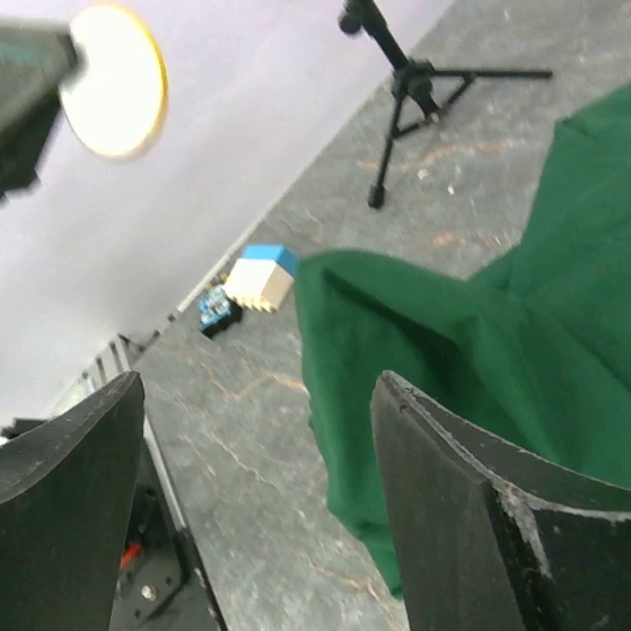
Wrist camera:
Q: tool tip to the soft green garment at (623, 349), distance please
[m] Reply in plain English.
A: Measured from the fingertips, the soft green garment at (623, 349) is 0.257 metres away.
